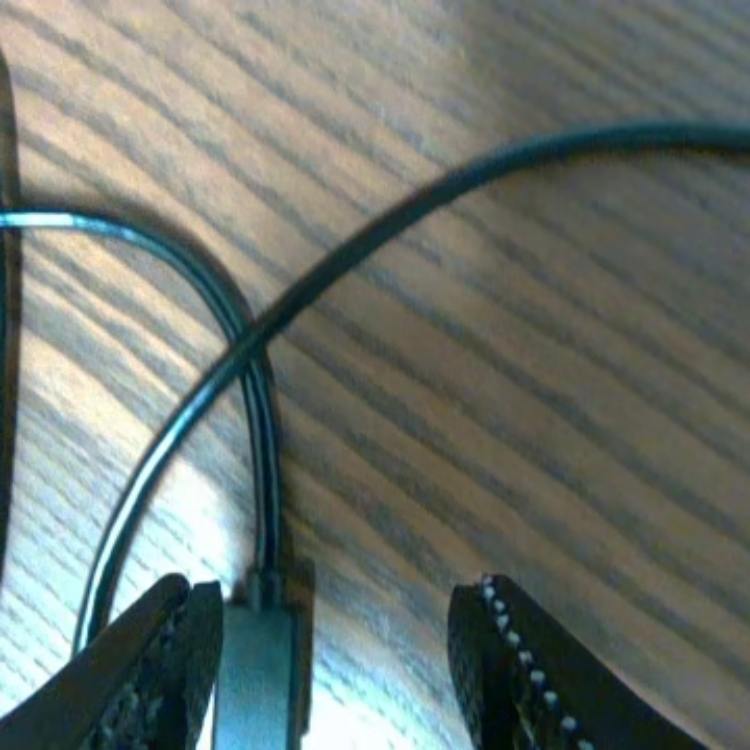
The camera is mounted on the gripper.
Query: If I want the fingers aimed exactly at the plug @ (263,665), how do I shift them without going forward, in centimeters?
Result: Adjust 1.2 centimetres left and 2.3 centimetres down.
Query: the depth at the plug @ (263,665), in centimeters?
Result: 11.5 centimetres.
